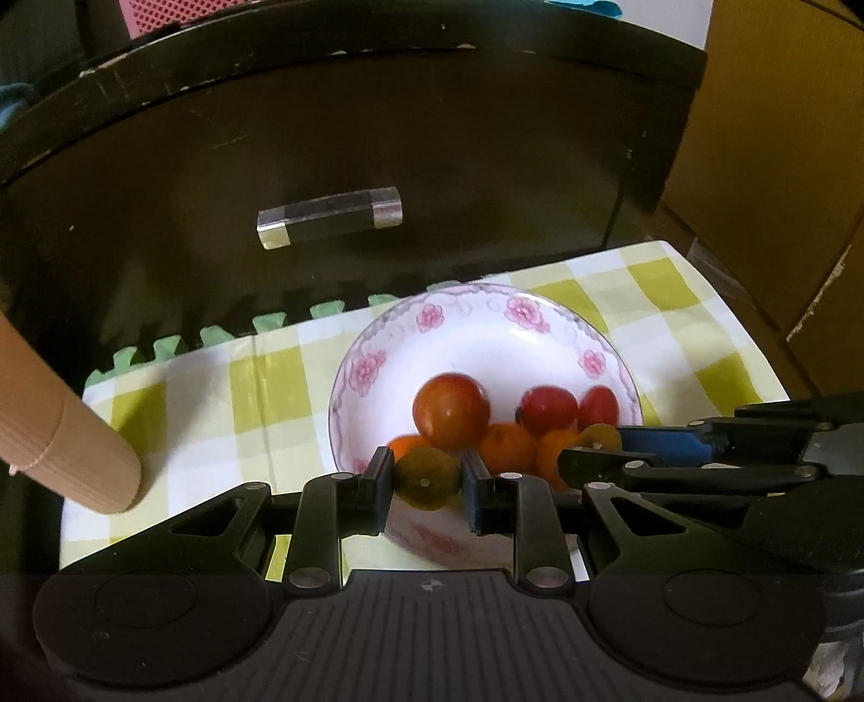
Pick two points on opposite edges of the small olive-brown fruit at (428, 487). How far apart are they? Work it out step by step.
Real span ≈ 2.3 cm
Endpoints: (428, 446), (428, 510)
Span in the image = 510 − 446 = 64 px
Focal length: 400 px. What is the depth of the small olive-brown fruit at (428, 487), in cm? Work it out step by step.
Distance = focal length × real span ÷ span in the image = 400 × 2.3 ÷ 64 = 14.4 cm
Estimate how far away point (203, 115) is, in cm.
16.3
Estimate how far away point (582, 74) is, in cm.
19.2
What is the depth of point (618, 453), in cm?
14.3
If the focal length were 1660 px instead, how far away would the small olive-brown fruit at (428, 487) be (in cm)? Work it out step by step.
Distance = focal length × real span ÷ span in the image = 1660 × 2.3 ÷ 64 = 59.7 cm
